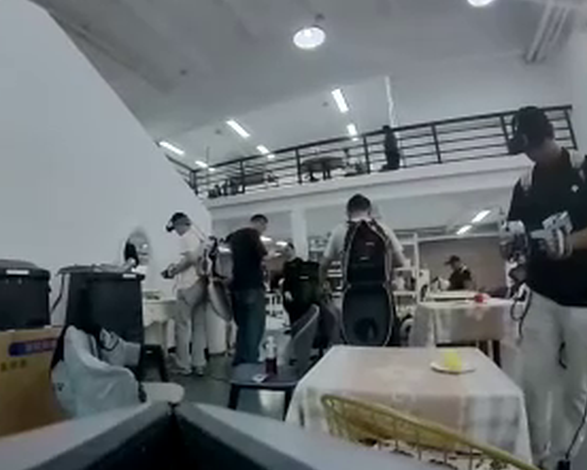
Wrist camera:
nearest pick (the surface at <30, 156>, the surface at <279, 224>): The surface at <30, 156>.
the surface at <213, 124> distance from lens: 24.5 ft.
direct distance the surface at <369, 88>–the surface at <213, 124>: 11.8 ft.
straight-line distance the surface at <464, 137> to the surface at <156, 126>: 21.8 ft.
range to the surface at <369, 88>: 22.4 ft.
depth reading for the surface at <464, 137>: 18.7 ft.
